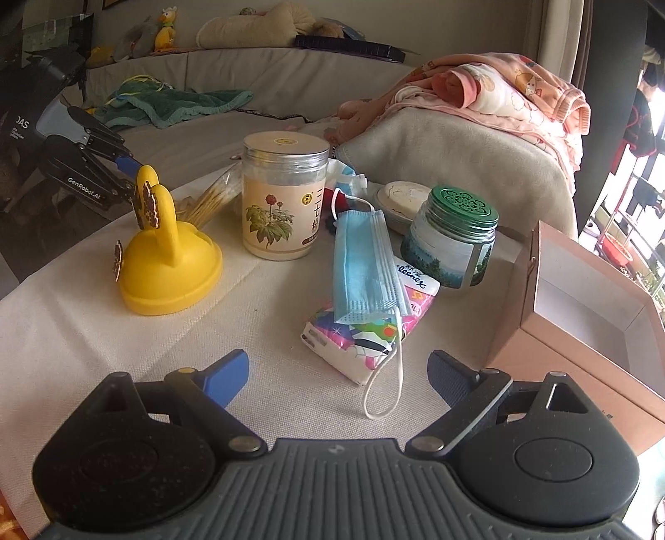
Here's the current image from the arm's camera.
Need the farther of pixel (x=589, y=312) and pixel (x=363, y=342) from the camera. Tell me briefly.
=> Looks like pixel (x=589, y=312).
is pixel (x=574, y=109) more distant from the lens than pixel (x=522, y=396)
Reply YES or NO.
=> YES
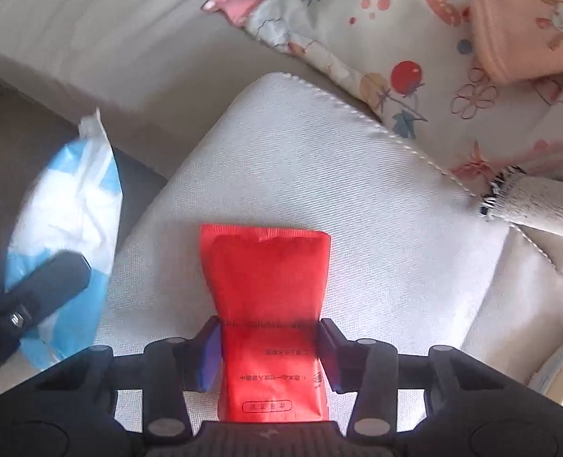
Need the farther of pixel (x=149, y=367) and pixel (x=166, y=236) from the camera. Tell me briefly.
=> Looks like pixel (x=166, y=236).
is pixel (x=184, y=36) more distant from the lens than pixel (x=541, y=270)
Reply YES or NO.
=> YES
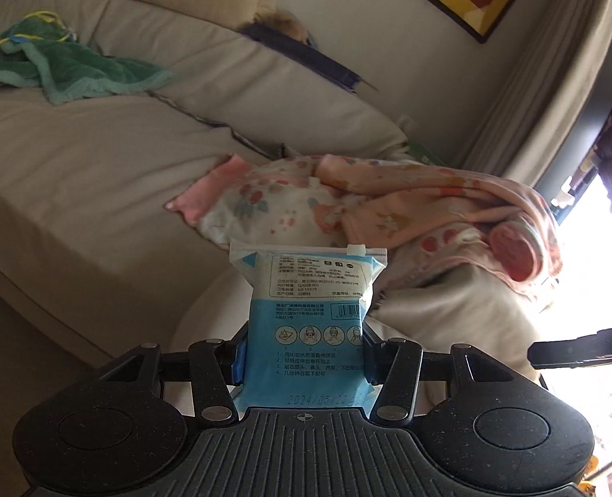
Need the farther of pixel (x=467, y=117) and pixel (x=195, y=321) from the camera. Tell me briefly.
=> Looks like pixel (x=467, y=117).
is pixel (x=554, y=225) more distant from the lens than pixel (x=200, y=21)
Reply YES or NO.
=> NO
